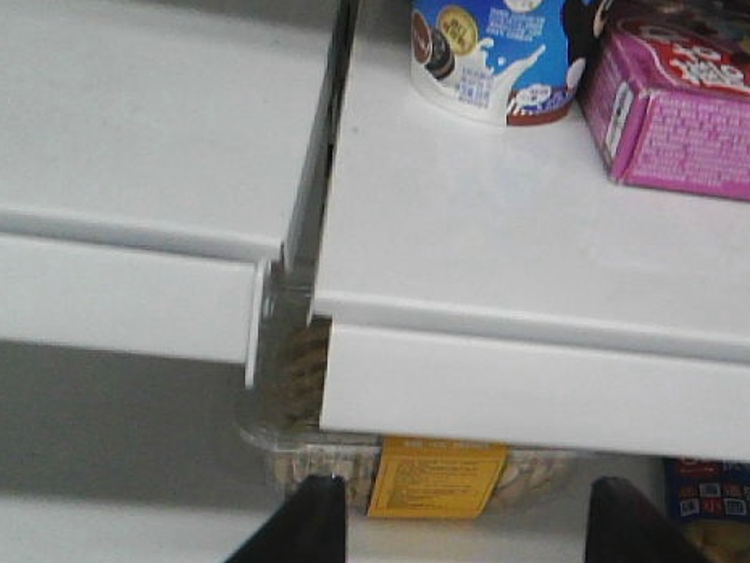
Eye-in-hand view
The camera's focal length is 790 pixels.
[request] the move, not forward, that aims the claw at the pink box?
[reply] 8.2 centimetres to the right; 5.1 centimetres up
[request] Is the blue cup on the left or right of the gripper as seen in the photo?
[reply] right
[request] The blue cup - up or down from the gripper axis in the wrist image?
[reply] up
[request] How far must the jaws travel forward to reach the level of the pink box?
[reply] 17.3 centimetres
